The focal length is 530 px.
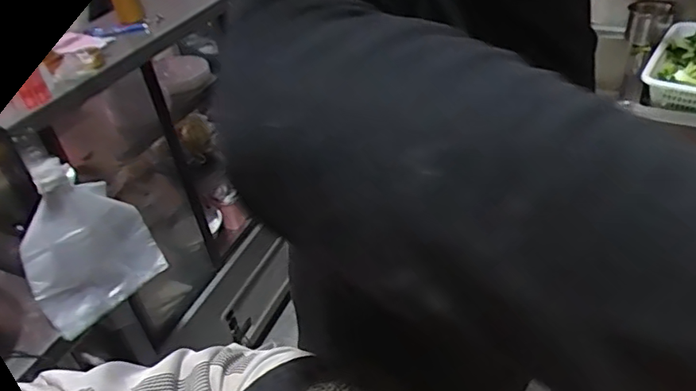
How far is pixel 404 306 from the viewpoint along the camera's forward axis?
0.20 m

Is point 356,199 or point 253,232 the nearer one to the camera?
point 356,199

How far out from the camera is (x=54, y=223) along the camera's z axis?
1.04 m

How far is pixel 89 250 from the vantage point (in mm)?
1098

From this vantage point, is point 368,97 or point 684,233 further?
point 368,97

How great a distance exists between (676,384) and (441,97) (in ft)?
0.38

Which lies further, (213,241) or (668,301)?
(213,241)

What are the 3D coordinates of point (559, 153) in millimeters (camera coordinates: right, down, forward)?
(68, -13, 171)

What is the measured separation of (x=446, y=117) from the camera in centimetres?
18.1

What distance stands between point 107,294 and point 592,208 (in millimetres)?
1139

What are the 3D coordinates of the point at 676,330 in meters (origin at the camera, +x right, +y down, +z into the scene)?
(0.097, 0.040, 0.157)

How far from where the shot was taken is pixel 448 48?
0.675ft

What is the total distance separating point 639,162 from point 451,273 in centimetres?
6.9

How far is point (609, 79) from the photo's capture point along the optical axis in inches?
60.88

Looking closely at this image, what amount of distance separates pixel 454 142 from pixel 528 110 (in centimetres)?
2.7

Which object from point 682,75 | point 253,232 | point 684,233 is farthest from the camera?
point 253,232

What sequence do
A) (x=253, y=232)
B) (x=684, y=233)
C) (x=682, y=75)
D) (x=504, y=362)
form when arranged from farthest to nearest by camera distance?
1. (x=253, y=232)
2. (x=682, y=75)
3. (x=504, y=362)
4. (x=684, y=233)

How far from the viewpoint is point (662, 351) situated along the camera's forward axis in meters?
0.16

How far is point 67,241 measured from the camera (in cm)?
106.3

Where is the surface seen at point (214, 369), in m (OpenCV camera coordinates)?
(-0.085, 0.111, 0.339)

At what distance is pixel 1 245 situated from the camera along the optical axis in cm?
123.8

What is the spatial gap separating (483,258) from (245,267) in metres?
1.46

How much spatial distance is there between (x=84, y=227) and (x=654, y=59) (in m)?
1.41
